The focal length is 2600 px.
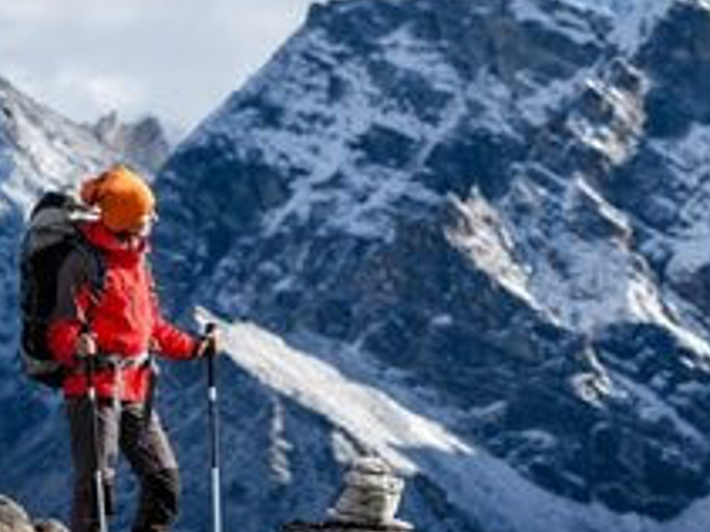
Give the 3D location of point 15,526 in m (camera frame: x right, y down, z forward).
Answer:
(-4.41, 3.38, 33.76)

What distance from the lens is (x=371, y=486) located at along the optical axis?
2377cm

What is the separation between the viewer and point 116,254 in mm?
23994

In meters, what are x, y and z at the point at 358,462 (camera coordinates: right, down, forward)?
(0.03, 1.84, 24.37)

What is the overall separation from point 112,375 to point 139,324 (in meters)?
0.54

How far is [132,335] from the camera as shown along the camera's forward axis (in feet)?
78.7

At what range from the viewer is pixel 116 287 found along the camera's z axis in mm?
23936

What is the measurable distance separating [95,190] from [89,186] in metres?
0.19

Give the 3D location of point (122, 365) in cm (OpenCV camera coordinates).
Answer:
(-214, 91, 2396)

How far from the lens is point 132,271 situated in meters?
24.1

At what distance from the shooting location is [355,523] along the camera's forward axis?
23506mm

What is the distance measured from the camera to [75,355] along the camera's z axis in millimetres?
23597

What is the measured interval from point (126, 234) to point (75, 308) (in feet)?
2.86

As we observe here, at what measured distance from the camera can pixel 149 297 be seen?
81.2 feet

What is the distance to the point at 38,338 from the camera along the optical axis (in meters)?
23.8
